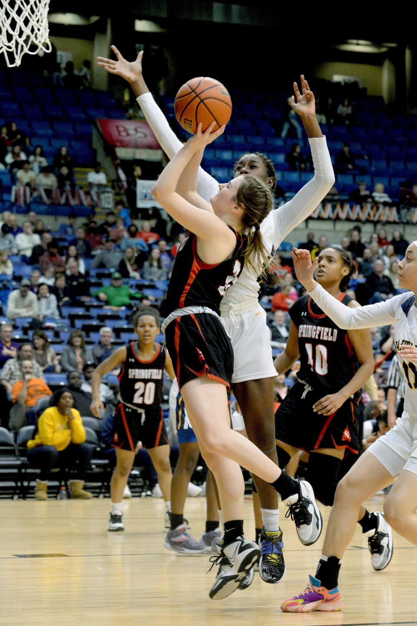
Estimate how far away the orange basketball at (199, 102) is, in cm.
377.9
